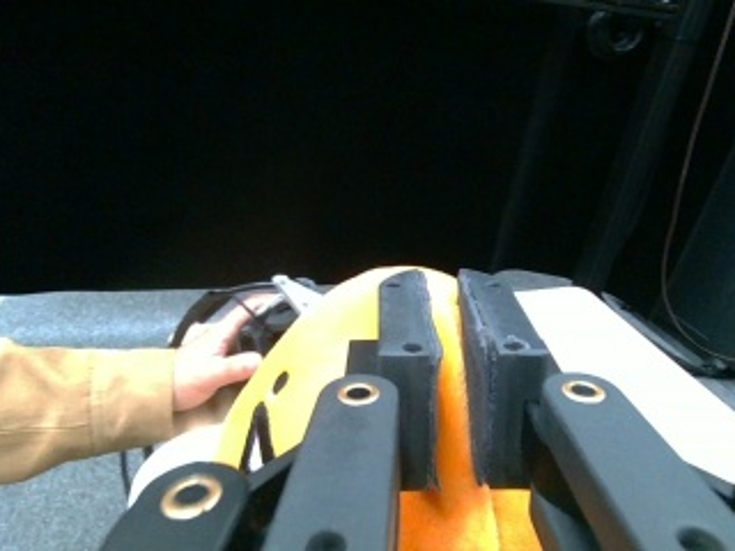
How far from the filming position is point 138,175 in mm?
1330

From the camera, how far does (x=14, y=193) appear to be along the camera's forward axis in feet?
4.21

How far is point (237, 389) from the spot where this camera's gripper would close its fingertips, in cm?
36.1

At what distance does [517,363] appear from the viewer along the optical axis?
75 millimetres

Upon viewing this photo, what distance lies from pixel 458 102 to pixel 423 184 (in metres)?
0.26

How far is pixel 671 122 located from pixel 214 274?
153.6cm

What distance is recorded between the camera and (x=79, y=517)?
963 mm

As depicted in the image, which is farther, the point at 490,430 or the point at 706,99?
the point at 706,99

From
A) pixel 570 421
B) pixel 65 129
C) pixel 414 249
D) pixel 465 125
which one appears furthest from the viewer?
pixel 414 249

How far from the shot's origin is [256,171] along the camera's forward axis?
4.580ft

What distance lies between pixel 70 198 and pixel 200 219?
1.042ft

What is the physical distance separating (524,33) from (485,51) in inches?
5.07

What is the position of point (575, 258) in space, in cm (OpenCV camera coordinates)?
(78.6, -6.5, 184.0)

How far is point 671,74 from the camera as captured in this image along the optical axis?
4.819ft

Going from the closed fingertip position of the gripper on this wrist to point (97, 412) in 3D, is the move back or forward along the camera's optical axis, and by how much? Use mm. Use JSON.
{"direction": "forward", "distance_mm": 282}

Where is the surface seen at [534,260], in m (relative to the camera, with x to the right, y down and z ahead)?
(0.608, -0.054, 1.784)

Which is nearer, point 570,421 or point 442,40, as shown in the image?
point 570,421

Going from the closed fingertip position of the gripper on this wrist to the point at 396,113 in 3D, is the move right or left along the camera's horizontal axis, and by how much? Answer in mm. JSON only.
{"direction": "right", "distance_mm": 68}

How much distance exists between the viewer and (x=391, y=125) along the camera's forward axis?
142.9 centimetres

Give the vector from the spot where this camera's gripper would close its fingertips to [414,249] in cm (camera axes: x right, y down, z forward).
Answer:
(14.3, -9.3, 153.4)

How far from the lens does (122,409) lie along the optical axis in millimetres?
399

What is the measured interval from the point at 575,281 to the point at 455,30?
1011mm

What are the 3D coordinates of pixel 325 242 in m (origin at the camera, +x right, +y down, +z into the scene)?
(-0.128, -0.103, 1.557)

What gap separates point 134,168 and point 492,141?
40.21 inches

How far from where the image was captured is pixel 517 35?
1.40 meters

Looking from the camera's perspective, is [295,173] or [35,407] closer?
[35,407]

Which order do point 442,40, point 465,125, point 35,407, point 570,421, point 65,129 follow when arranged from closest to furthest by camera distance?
point 570,421 < point 35,407 < point 65,129 < point 442,40 < point 465,125
